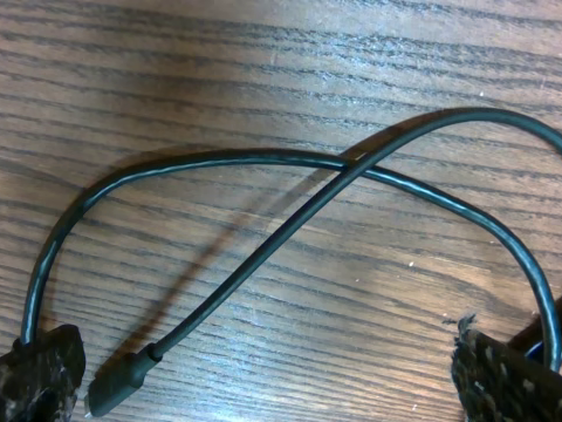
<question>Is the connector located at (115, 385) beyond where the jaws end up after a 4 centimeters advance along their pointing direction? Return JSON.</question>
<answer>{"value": false}</answer>
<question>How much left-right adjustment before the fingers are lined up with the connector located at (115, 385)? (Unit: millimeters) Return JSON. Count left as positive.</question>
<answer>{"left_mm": 53}</answer>
